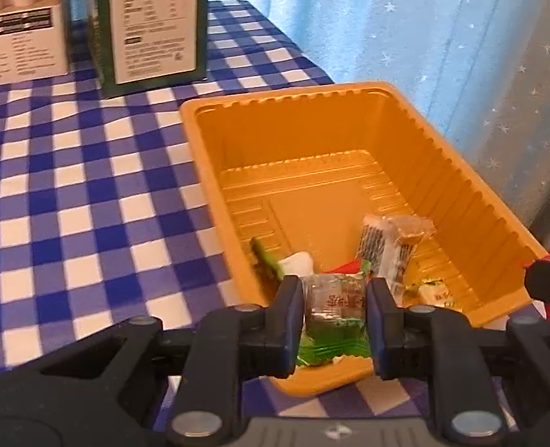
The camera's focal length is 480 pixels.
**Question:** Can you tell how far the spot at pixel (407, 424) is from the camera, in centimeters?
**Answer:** roughly 6.2 cm

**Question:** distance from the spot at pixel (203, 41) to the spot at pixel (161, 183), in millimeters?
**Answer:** roughly 190 mm

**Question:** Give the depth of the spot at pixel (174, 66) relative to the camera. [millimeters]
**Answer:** roughly 514 mm

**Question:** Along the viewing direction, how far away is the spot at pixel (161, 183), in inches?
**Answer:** roughly 16.6 in

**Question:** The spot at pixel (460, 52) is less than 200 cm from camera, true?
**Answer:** yes

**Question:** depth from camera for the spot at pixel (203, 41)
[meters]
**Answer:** roughly 0.508 m

